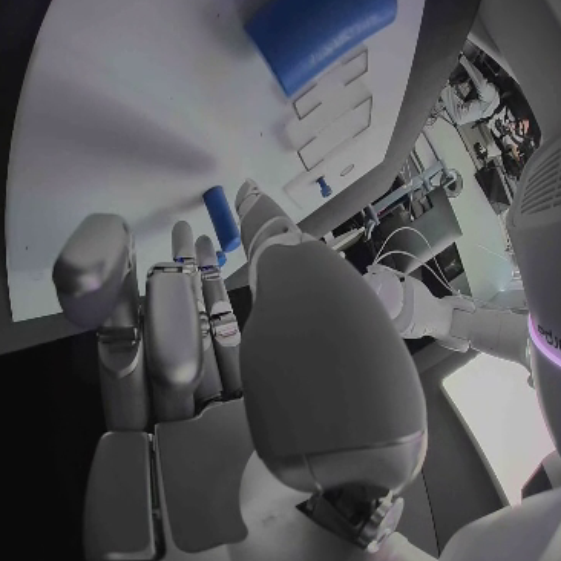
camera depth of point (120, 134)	6cm
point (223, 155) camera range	12cm
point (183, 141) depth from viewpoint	9cm
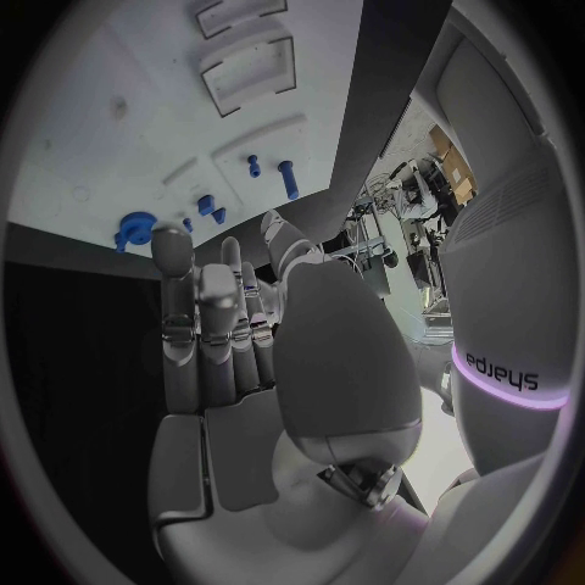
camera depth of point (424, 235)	204cm
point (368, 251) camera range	145cm
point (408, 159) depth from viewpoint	158cm
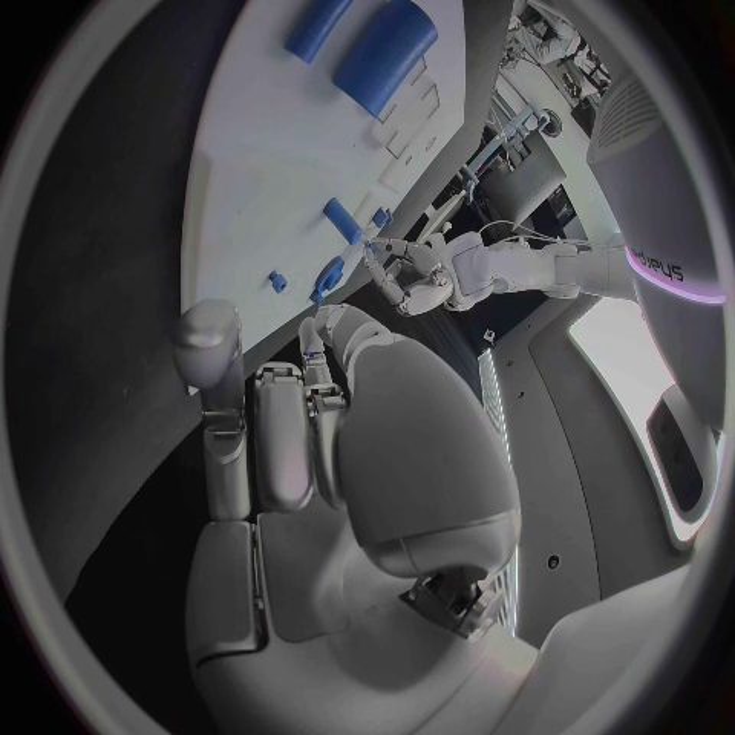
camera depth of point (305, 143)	10cm
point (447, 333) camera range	257cm
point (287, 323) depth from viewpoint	36cm
